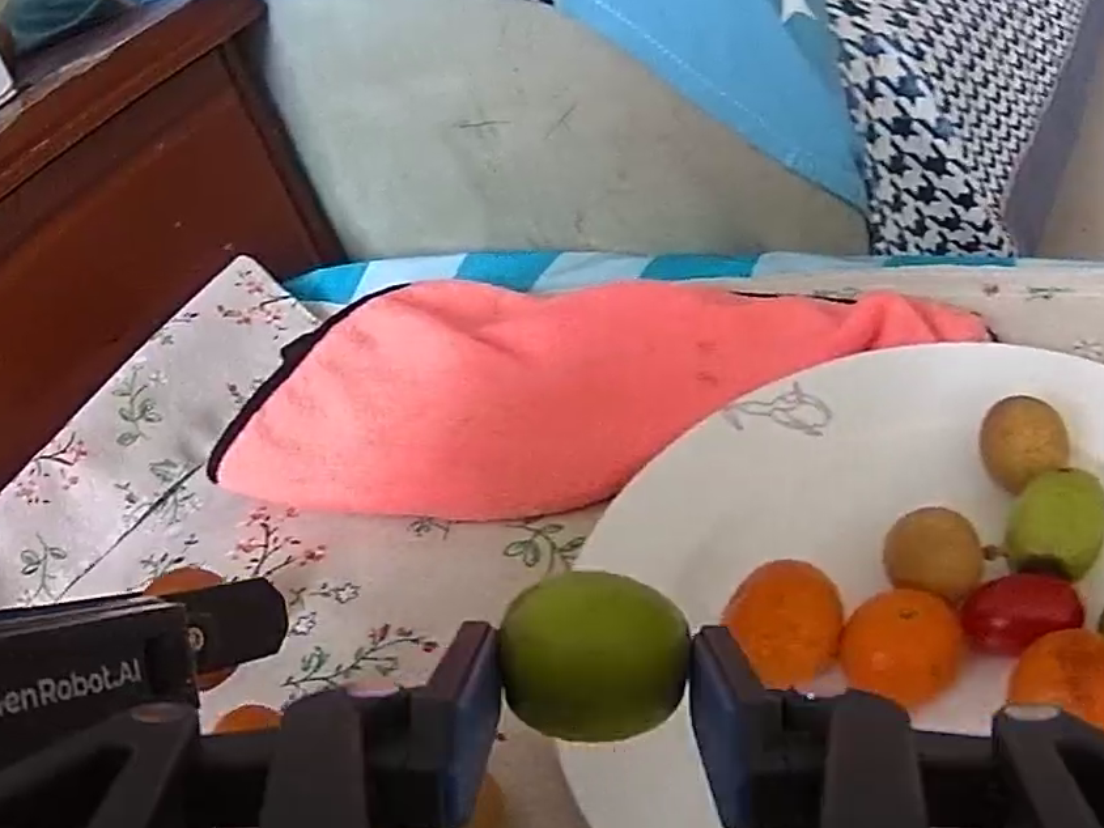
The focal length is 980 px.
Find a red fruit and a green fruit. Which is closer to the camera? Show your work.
Red fruit: at (1006, 615), depth ~ 22.1 cm
Green fruit: at (591, 645), depth ~ 13.3 cm
Comparison: 13.3 < 22.1
Closer: green fruit
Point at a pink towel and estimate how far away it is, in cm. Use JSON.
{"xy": [440, 396], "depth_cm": 36.5}
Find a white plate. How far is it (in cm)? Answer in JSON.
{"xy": [816, 462], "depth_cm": 30.0}
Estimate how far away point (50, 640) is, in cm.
11.4
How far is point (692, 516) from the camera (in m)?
0.295
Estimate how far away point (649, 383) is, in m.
0.340
